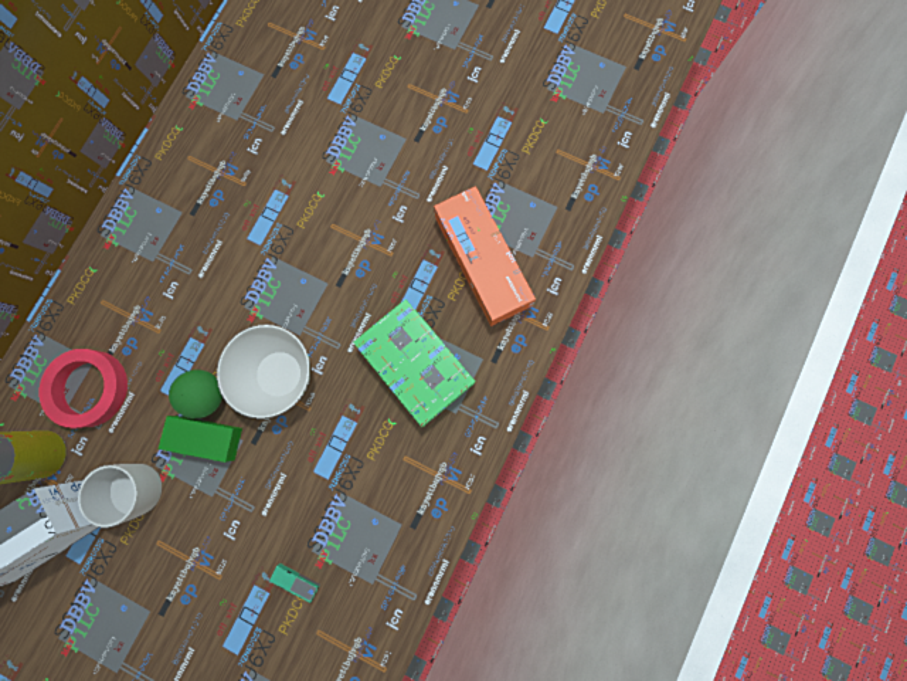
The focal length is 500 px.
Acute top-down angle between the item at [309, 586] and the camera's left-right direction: 25°
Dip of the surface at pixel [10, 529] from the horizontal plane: 0°
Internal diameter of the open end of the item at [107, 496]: 71 mm
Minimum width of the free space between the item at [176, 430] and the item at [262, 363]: 34 mm
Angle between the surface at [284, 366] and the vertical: 90°
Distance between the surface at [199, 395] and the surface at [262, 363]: 95 mm
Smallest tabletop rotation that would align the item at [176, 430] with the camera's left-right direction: 10°
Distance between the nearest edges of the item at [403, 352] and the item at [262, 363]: 62 mm
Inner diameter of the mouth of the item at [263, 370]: 119 mm
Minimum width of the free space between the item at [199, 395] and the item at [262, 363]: 14 mm
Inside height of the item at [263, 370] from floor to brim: 55 mm
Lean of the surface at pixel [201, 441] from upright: 90°
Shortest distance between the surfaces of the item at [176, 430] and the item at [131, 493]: 34 mm
